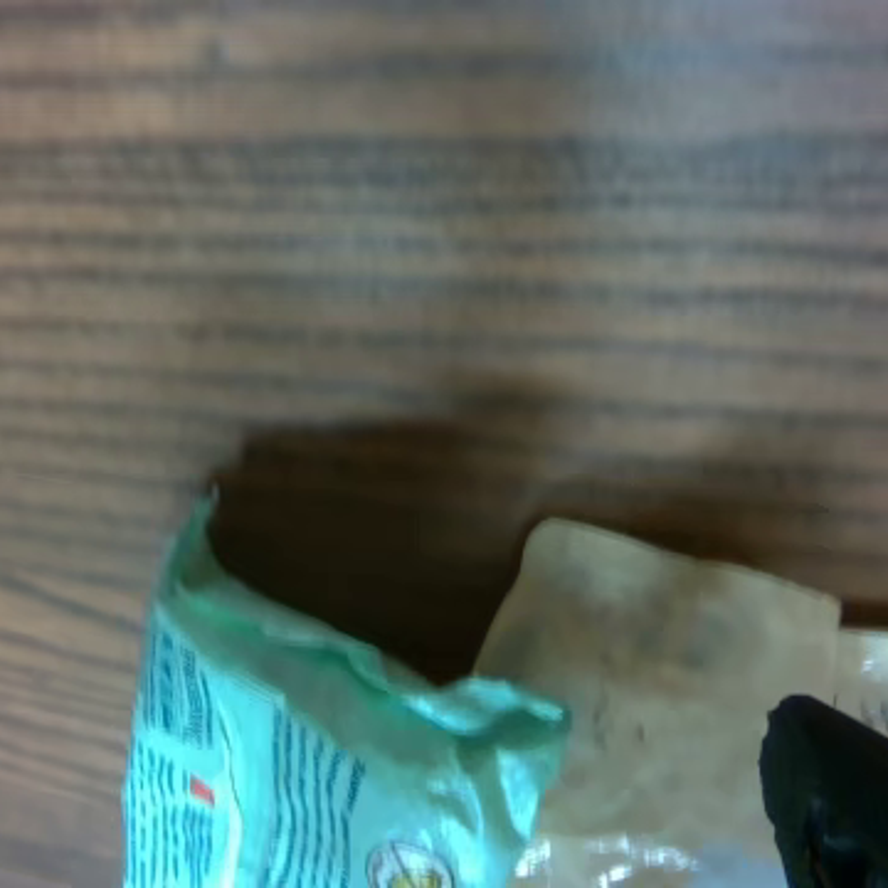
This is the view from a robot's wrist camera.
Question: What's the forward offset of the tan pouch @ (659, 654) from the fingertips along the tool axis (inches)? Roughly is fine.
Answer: About 1in.

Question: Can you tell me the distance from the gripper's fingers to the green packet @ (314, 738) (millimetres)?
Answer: About 21mm.

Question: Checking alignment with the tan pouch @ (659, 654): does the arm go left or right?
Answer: Right.

